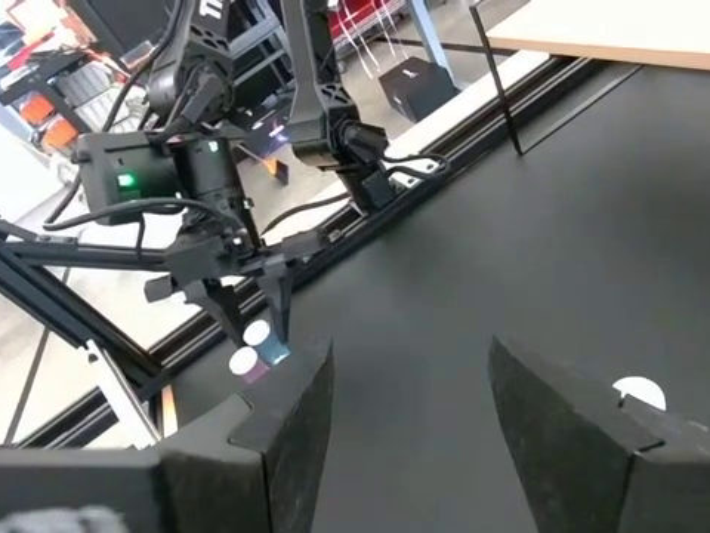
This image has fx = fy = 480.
how far away is the spot at (40,409) from the camera in this shot
242.0 centimeters
From the spot at (558,345), how far is the spot at (397,221)?
27.6 centimeters
what depth is the spot at (562,481) at
7.3 centimeters
What's the straight distance from the spot at (562,481) over to the spot at (479,233)?
44.4 centimeters
The spot at (548,438) — depth?
7.7 centimeters
Identify whichever of the spot at (351,492) and the spot at (397,221) lies farther from the camera.
the spot at (397,221)
Okay, how far behind the spot at (558,345) does the spot at (479,233) sit?
13.7 centimeters
